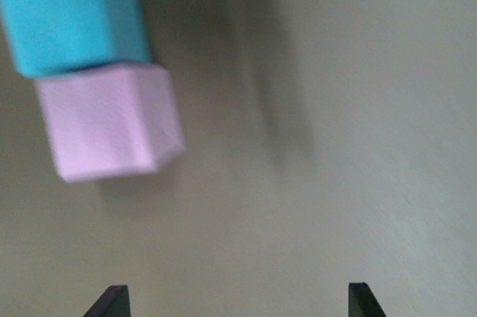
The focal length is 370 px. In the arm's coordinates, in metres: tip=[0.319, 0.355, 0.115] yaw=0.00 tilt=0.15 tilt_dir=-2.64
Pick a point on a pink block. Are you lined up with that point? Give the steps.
Pink block: at (111, 117)
Where the gripper would land: (269, 202)
Offset right in the picture ≈ -0.083 m
Offset up in the picture ≈ 0.070 m
Picture right, in the arm's axes = (cos(yaw), sin(yaw)) = (cos(0.00), sin(0.00)) = (1.000, 0.000)
Picture up, in the arm's axes = (-sin(yaw), cos(yaw)) = (0.000, 1.000)
Move = offset right × picture right + offset up × picture up = -0.083 × (1.000, 0.000) + 0.070 × (0.000, 1.000) = (-0.083, 0.070) m
Goal = tip + move = (0.319, 0.355) + (-0.083, 0.070) = (0.236, 0.425) m
Length of the move = √((-0.083)² + 0.070²) = 0.109 m
Lined up (within 0.02 m)? 0.109 ≥ 0.02, so no
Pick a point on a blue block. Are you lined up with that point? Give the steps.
Blue block: at (68, 8)
Where the gripper would land: (269, 202)
Offset right in the picture ≈ -0.108 m
Offset up in the picture ≈ 0.132 m
Picture right, in the arm's axes = (cos(yaw), sin(yaw)) = (cos(0.00), sin(0.00)) = (1.000, 0.000)
Picture up, in the arm's axes = (-sin(yaw), cos(yaw)) = (0.000, 1.000)
Move = offset right × picture right + offset up × picture up = -0.108 × (1.000, 0.000) + 0.132 × (0.000, 1.000) = (-0.108, 0.132) m
Goal = tip + move = (0.319, 0.355) + (-0.108, 0.132) = (0.211, 0.487) m
Length of the move = √((-0.108)² + 0.132²) = 0.171 m
Lined up (within 0.02 m)? 0.171 ≥ 0.02, so no
